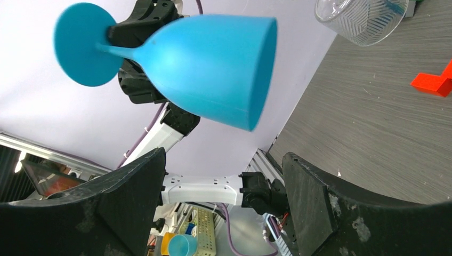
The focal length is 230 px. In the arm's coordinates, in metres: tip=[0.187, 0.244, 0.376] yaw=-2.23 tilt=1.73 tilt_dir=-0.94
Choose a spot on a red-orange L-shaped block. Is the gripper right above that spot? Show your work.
Red-orange L-shaped block: at (430, 84)
Where the gripper would land: below the image
Gap right in the image ≈ 0.139 m
Gap up in the image ≈ 0.250 m
Image right, in the arm's axes = (cos(yaw), sin(yaw)) = (cos(-2.23), sin(-2.23)) = (-0.612, -0.790)
Image up, in the arm's axes = (-sin(yaw), cos(yaw)) = (0.790, -0.612)
Move = gap right × image right + gap up × image up = 0.139 × (-0.612, -0.790) + 0.250 × (0.790, -0.612) = (0.112, -0.263) m
Goal = tip + move = (0.187, 0.244) + (0.112, -0.263) = (0.299, -0.019) m
Length of the move = √(0.112² + (-0.263)²) = 0.286 m
Lined up (within 0.02 m)? 0.286 ≥ 0.02, so no
